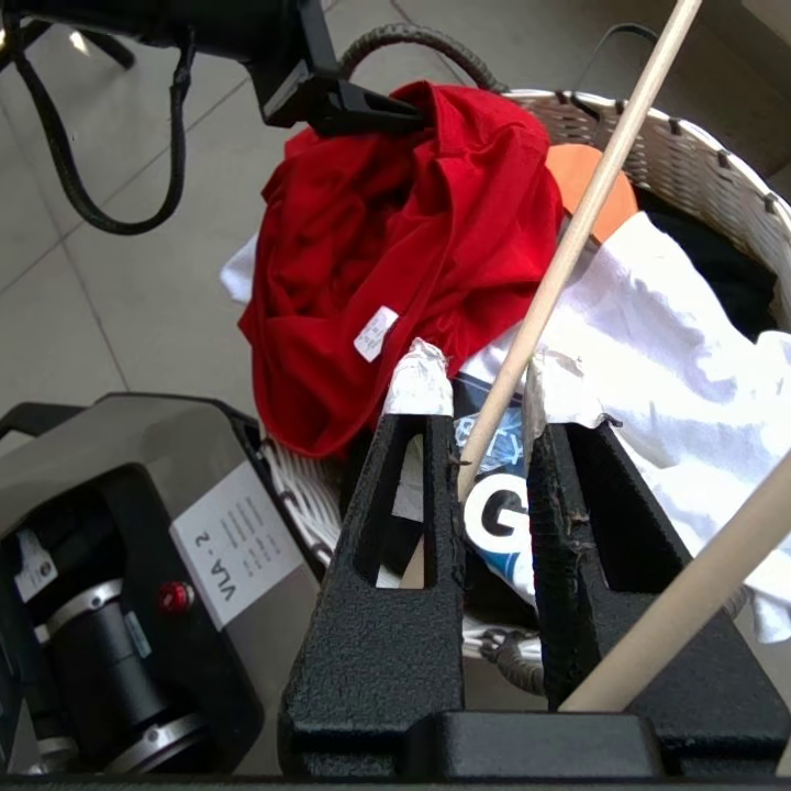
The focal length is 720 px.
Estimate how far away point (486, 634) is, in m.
0.399
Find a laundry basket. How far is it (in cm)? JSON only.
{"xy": [684, 168], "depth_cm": 44.5}
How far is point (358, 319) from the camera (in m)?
0.403
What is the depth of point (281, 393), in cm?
44.8
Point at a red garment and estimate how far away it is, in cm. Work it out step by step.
Location: (411, 221)
Edge pixels: (248, 340), (548, 138)
Size in pixels = √((548 - 248)² + (340 - 138)²) = 362 px
Real size ≈ 21.4 cm
Depth = focal length × real size / size in pixels = 720 × 21.4 / 362 = 42.6 cm
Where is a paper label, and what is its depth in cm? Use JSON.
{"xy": [241, 556], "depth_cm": 56.7}
